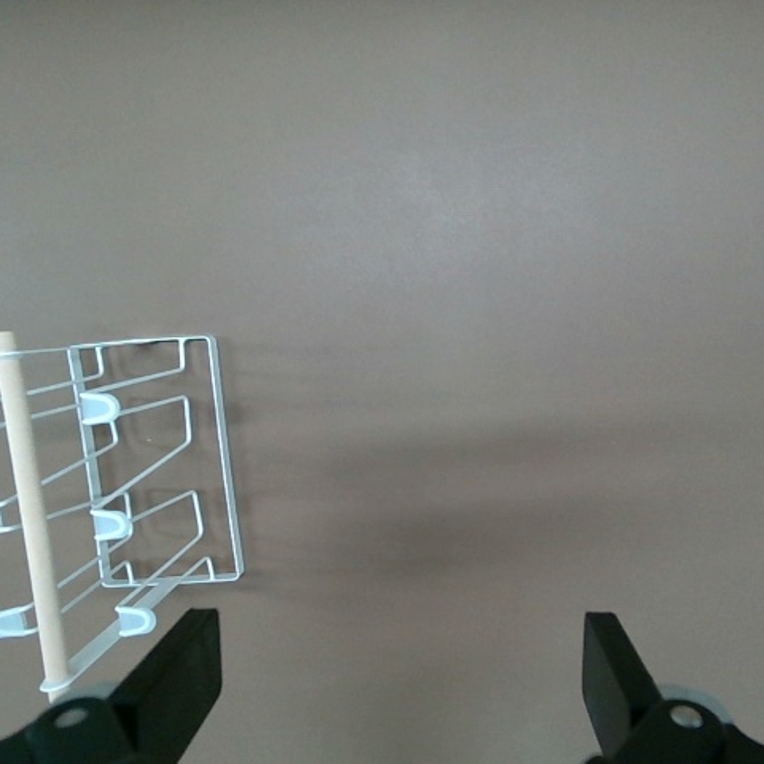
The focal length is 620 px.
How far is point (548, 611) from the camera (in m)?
0.571
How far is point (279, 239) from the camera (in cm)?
53.3
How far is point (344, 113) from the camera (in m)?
0.516
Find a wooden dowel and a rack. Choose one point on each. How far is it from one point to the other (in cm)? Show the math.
Wooden dowel: at (23, 494), depth ≈ 39.1 cm
Rack: at (169, 463), depth ≈ 56.5 cm
Difference across the image ≈ 1.7 cm
Depth difference = 56.5 - 39.1 = 17.4 cm
Distance = √(difference across the image² + depth difference²) = √(1.7² + 17.4²) = 17.5 cm
